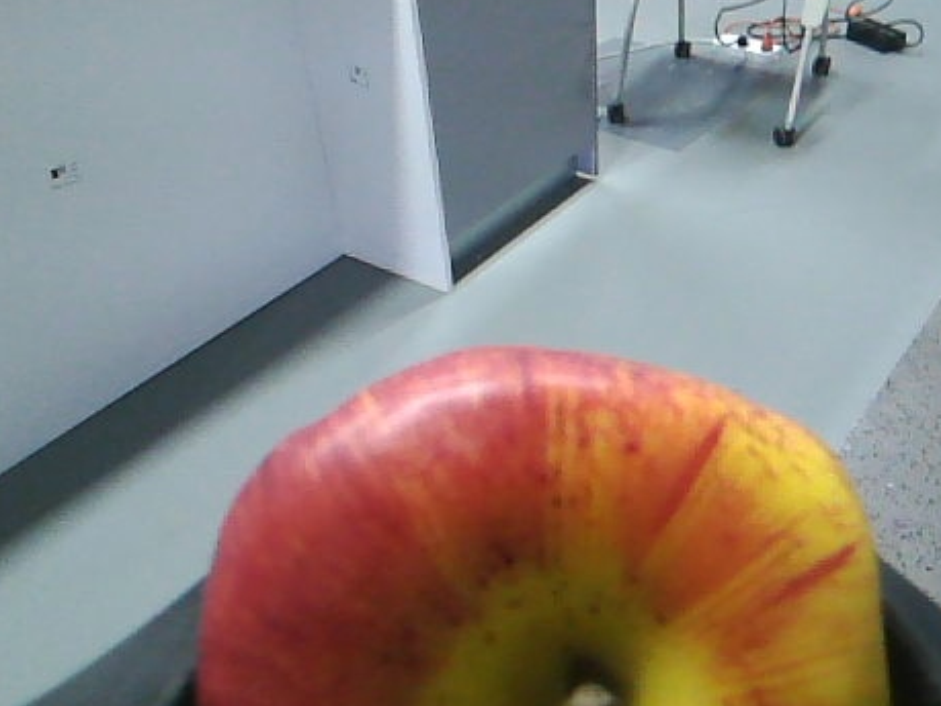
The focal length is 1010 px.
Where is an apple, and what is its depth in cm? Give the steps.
Location: (542, 629)
Edges: (203, 616), (880, 616)
Apparent span = 880 - 203 = 677 px
True span: about 5.9 cm
Depth = focal length * true span / apparent span = 1010 * 5.9 / 677 = 8.8 cm
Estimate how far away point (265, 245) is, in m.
2.179
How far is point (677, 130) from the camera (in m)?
2.846
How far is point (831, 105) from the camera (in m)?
2.940
